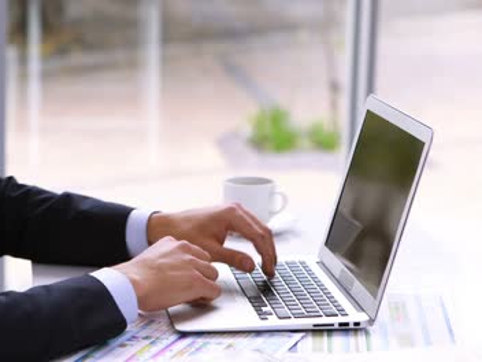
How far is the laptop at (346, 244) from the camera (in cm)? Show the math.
Endpoints: (392, 106), (178, 331)
Physical span ≈ 36.6 cm
Apparent span = √((392 - 178)² + (331 - 106)²) = 311 px
Focal length ≈ 1830 px
Depth = focal length · physical span / apparent span = 1830 · 36.6 / 311 = 215.4 cm
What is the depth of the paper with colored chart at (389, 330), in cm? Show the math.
Endpoints: (292, 348), (454, 335)
Physical span ≈ 18.6 cm
Apparent span = √((454 - 292)² + (348 - 335)²) = 163 px
Depth = focal length · physical span / apparent span = 1830 · 18.6 / 163 = 208.8 cm
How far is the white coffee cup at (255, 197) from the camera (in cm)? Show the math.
Endpoints: (226, 179), (283, 209)
Physical span ≈ 8.9 cm
Apparent span = √((283 - 226)² + (209 - 179)²) = 64 px
Depth = focal length · physical span / apparent span = 1830 · 8.9 / 64 = 254.5 cm
